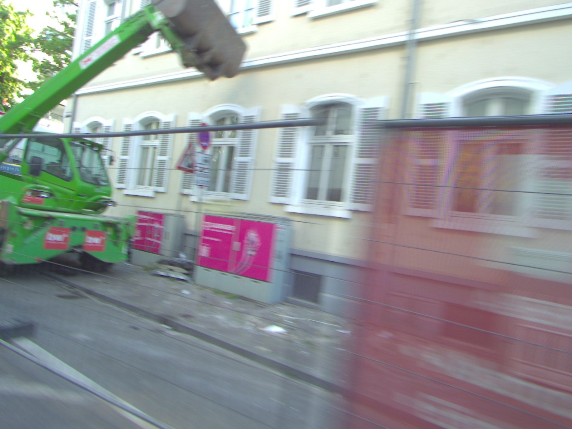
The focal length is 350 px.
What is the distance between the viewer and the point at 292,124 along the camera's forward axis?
5.96 feet

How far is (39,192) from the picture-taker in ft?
22.3

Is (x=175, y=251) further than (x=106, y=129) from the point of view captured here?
No

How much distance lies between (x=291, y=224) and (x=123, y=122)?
682 centimetres

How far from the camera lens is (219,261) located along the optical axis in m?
7.29

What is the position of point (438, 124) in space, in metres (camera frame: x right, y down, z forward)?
(0.63, -0.35, 1.44)

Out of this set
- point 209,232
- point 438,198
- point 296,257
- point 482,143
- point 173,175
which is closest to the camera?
point 482,143

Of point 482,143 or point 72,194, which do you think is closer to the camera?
point 482,143

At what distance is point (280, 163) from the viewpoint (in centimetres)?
737

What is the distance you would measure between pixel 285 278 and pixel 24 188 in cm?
578

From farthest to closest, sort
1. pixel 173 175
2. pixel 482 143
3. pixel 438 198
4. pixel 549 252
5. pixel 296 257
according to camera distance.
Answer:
1. pixel 173 175
2. pixel 296 257
3. pixel 438 198
4. pixel 482 143
5. pixel 549 252

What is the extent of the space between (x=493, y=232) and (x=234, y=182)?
279 inches

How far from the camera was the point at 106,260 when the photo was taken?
7.19 metres

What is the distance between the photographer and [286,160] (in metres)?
7.34

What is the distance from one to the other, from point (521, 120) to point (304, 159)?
6.14m

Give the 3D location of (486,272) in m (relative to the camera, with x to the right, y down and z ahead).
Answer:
(0.78, 0.22, 1.35)

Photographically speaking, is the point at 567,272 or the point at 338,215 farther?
the point at 338,215

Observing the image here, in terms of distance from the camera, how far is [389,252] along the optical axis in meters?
1.55

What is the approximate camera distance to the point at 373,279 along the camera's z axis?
611cm

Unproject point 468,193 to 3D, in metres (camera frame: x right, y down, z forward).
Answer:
(0.66, -0.07, 1.25)

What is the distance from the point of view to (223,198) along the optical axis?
28.0 feet

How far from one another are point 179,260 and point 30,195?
3.27 m

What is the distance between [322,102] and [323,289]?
5423mm
